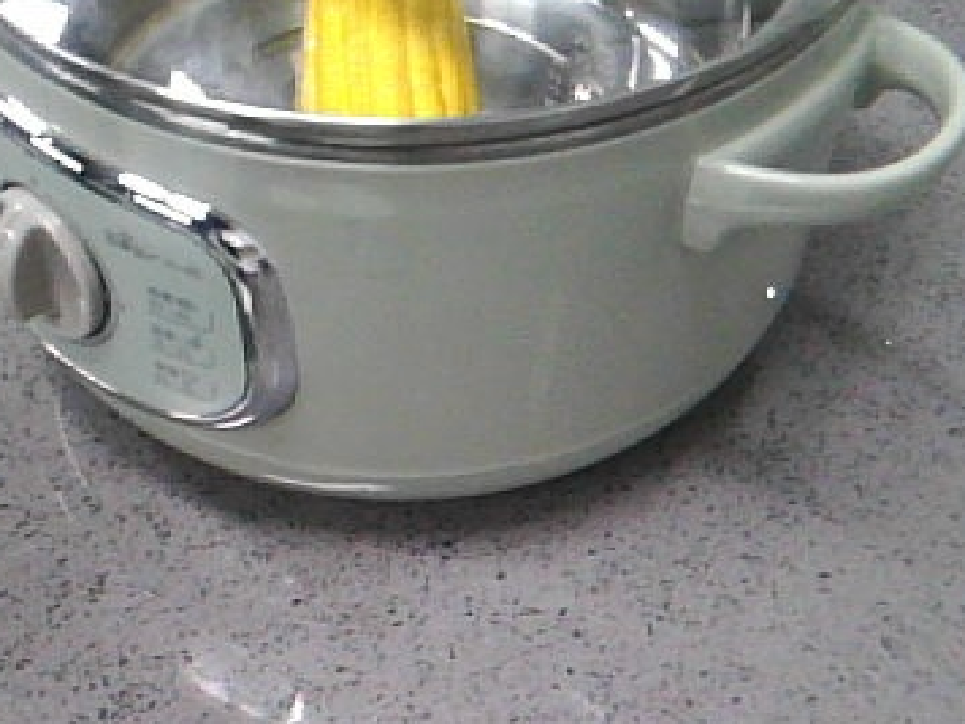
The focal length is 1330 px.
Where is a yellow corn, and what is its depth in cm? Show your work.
Location: (383, 39)
Edges: (307, 13), (462, 13)
Apparent size = 462 - 307 = 155 px
True size ≈ 4.4 cm
Distance = focal length * true size / apparent size = 1330 * 4.4 / 155 = 37.8 cm
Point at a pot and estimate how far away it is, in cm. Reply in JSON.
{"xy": [334, 305], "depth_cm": 29.8}
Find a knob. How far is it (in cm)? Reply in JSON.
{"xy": [44, 275], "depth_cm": 32.5}
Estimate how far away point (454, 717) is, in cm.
34.5
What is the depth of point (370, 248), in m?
0.28
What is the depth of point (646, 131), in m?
0.27
